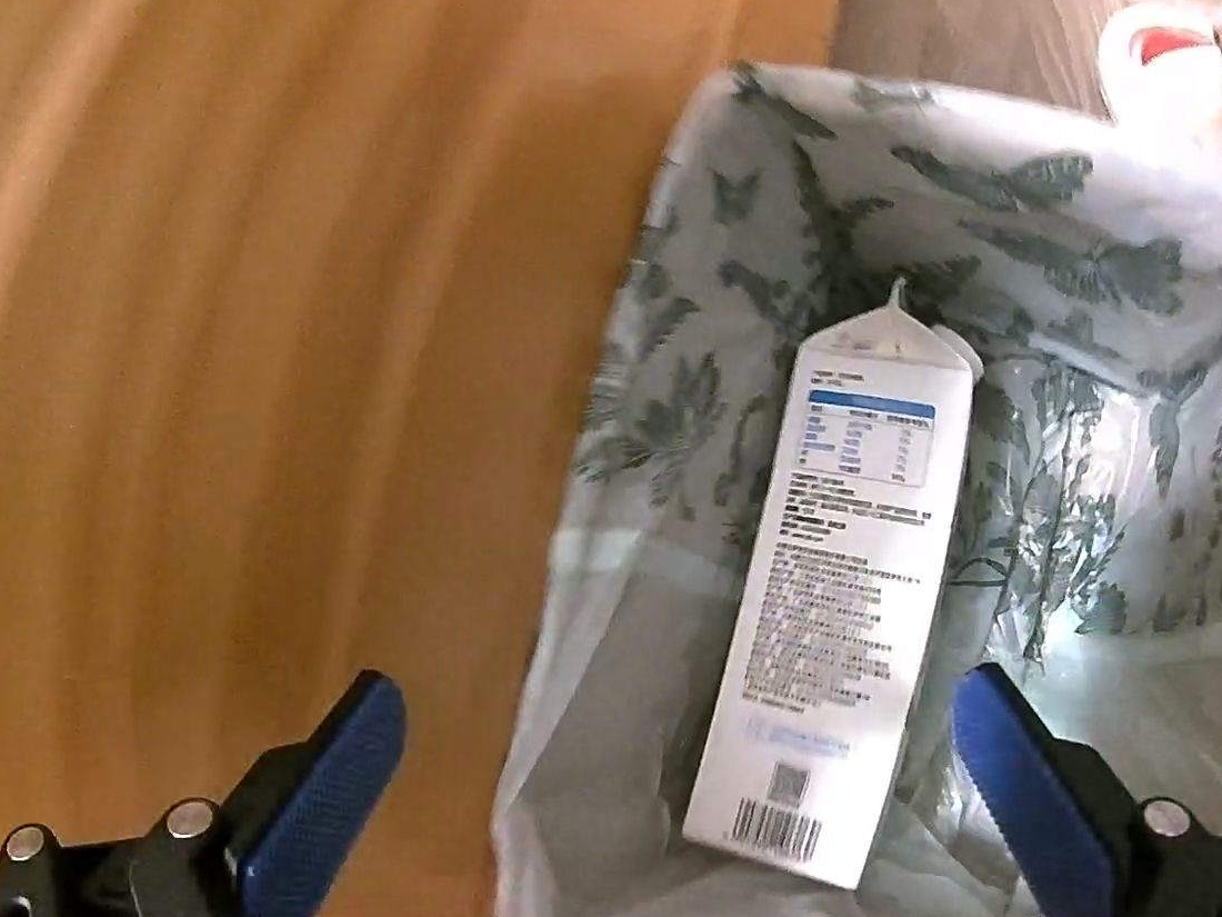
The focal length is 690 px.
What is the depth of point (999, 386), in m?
0.286
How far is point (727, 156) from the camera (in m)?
0.198
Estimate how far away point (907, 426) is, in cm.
25.0
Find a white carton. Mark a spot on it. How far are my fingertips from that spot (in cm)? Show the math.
Where the fingertips would meet: at (676, 663), depth ≈ 13.1 cm
White carton: at (861, 502), depth ≈ 25.2 cm
Ahead = object depth − fingertip depth = 25.2 − 13.1 = 12.1 cm
Right of the fingertips ≈ 6.9 cm
Down from the fingertips ≈ -2.8 cm
Distance = √(ahead² + right² + down²) = √(12.1² + 6.9² + (-2.8)²) = 14.2 cm
